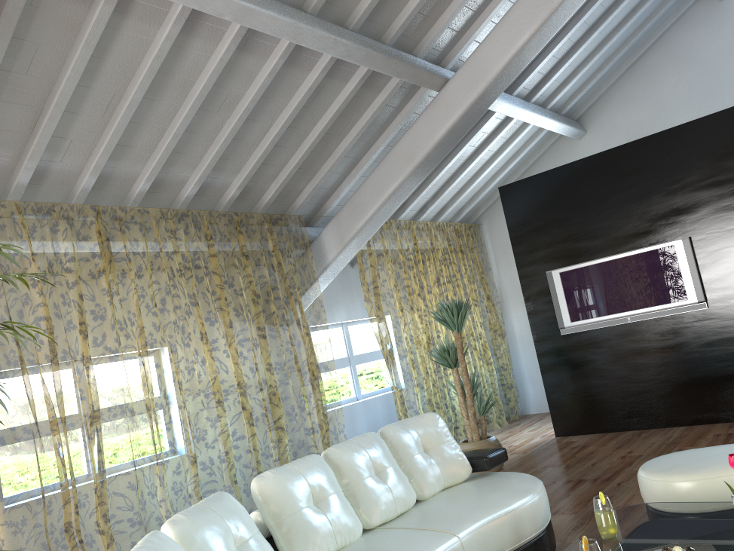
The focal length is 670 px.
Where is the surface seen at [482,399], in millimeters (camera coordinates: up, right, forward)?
(-2724, 2534, 14628)

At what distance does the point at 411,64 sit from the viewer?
5.07 metres

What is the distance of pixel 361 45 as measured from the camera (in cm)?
458

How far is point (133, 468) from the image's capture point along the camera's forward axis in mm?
8675

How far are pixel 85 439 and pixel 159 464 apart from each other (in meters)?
1.02

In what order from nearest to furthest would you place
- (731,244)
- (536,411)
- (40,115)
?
(40,115)
(731,244)
(536,411)

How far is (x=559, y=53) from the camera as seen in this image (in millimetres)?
6684

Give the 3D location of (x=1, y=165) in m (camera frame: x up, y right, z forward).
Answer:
(0.67, -2.22, 4.05)

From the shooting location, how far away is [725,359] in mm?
5725

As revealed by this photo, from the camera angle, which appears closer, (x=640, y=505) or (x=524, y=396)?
(x=640, y=505)

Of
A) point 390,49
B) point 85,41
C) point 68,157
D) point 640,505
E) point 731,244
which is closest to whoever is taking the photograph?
point 640,505

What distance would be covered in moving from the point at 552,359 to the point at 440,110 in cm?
279

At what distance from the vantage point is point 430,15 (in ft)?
16.8

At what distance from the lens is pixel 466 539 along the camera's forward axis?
293 centimetres

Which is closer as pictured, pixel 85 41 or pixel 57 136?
pixel 85 41

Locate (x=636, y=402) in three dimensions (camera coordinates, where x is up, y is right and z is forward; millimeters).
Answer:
(-1179, 2494, 6186)

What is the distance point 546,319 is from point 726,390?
1.69 m

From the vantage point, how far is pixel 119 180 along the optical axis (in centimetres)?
472

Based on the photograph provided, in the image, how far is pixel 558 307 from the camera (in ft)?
21.5

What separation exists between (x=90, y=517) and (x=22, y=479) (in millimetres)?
1038

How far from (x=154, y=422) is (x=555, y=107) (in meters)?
6.13

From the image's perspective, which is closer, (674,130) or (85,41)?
(85,41)

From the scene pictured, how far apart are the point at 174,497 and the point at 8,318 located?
325 cm
